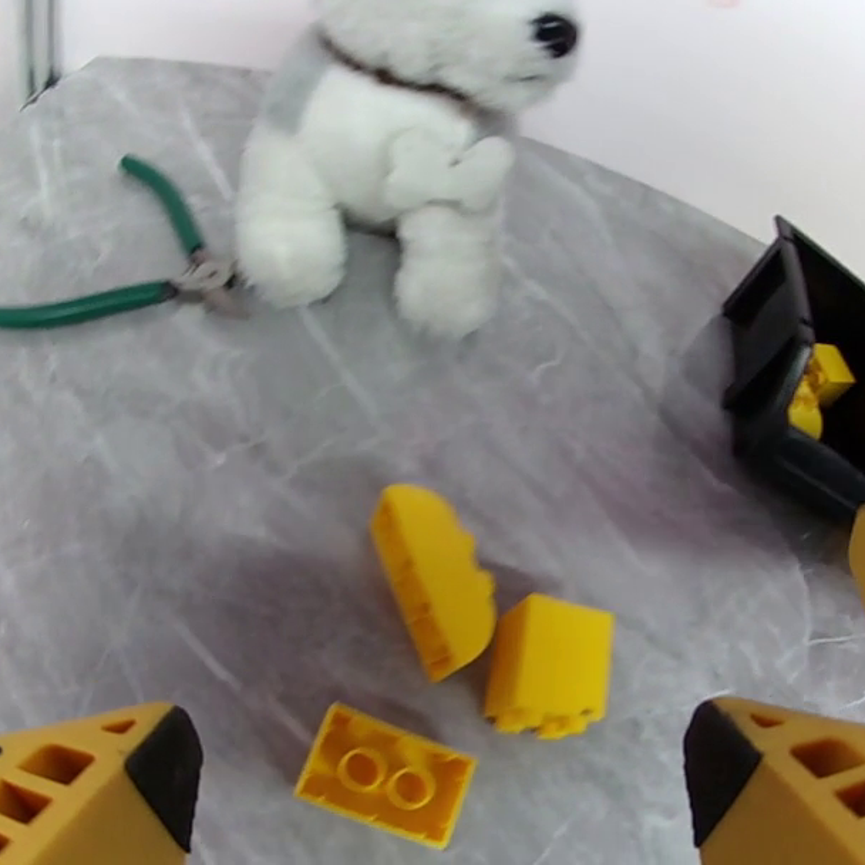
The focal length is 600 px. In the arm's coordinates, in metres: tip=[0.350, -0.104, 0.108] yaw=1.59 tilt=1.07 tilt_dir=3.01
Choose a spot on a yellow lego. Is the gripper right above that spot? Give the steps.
Yellow lego: at (373, 773)
Going straight down, the gripper lands at: (370, 757)
Error right in the image ≈ 0.002 m
Error up in the image ≈ -0.004 m
Image right, in the arm's axes = (cos(yaw), sin(yaw)) = (cos(1.59), sin(1.59)) = (-0.019, 1.000)
Image up, in the arm's axes = (-sin(yaw), cos(yaw)) = (-1.000, -0.019)
Move = error right × image right + error up × image up = 0.002 × (-0.019, 1.000) + (-0.004) × (-1.000, -0.019) = (0.004, 0.002) m
Target = tip + move = (0.350, -0.104) + (0.004, 0.002) = (0.354, -0.102) m
Distance to move = √(0.004² + 0.002²) = 0.004 m
Lined up (within 0.02 m)? 0.004 < 0.02, so yes
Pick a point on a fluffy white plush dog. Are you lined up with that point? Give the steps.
Fluffy white plush dog: at (381, 130)
Going straight down, the gripper lands at: (370, 757)
Error right in the image ≈ -0.025 m
Error up in the image ≈ 0.204 m
Image right, in the arm's axes = (cos(yaw), sin(yaw)) = (cos(1.59), sin(1.59)) = (-0.019, 1.000)
Image up, in the arm's axes = (-sin(yaw), cos(yaw)) = (-1.000, -0.019)
Move = error right × image right + error up × image up = -0.025 × (-0.019, 1.000) + 0.204 × (-1.000, -0.019) = (-0.204, -0.029) m
Target = tip + move = (0.350, -0.104) + (-0.204, -0.029) = (0.146, -0.133) m
Distance to move = √((-0.204)² + (-0.029)²) = 0.206 m
Lined up (within 0.02 m)? 0.206 ≥ 0.02, so no
